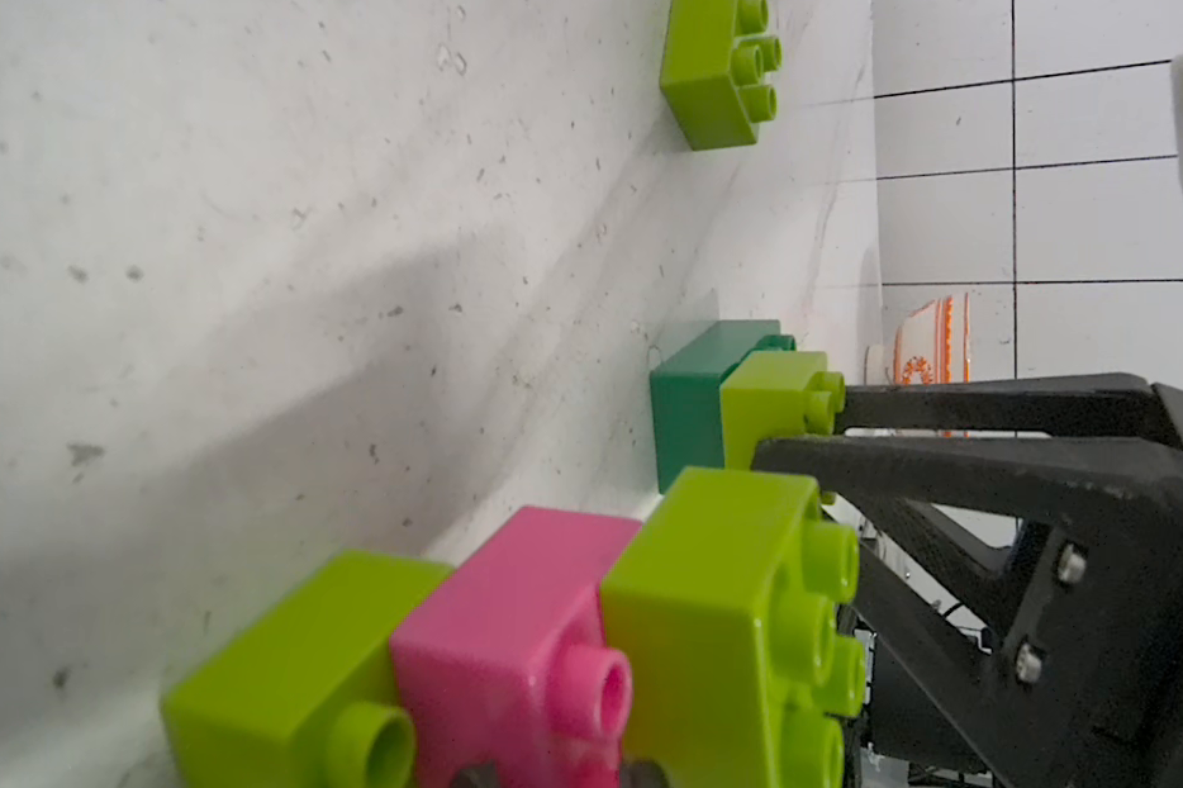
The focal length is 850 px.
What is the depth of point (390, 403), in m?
0.126
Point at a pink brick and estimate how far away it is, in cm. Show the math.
Location: (500, 646)
Endpoints: (402, 704), (628, 717)
Size in pixels = √((628 - 402)² + (717 - 704)²) = 226 px
Physical size ≈ 2.5 cm
Distance = focal length · physical size / size in pixels = 850 · 2.5 / 226 = 9.4 cm
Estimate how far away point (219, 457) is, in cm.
9.9
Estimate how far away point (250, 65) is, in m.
0.102
